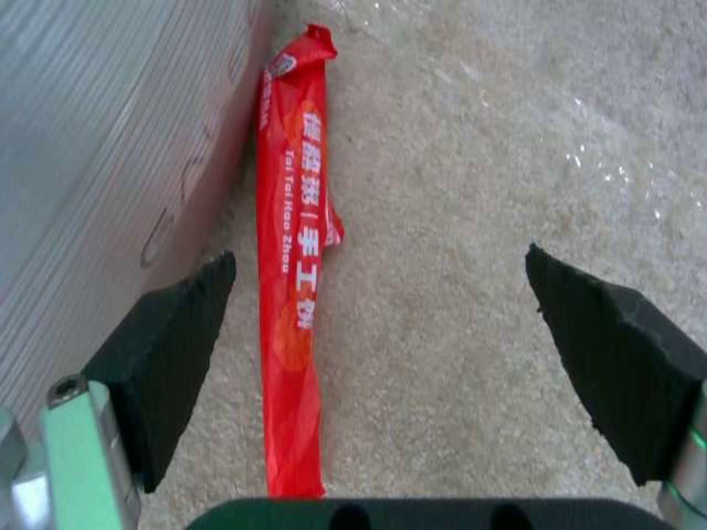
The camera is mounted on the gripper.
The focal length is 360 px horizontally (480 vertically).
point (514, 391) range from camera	22.4 centimeters
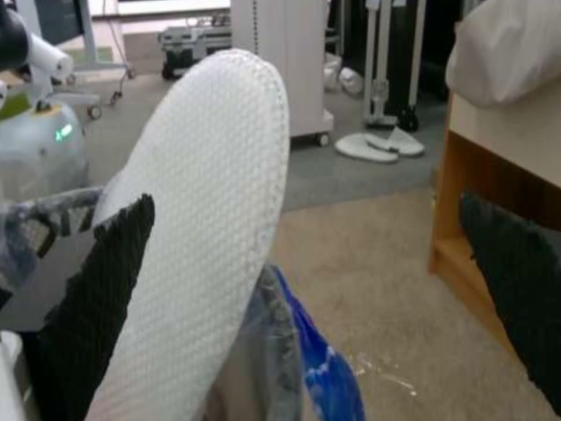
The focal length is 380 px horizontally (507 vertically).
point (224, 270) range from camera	16.4 centimeters
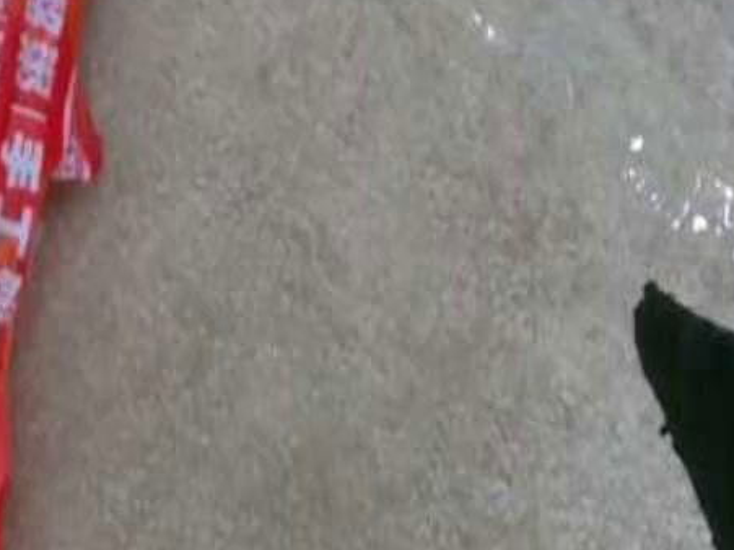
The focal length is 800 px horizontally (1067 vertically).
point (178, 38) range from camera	28.1 centimeters
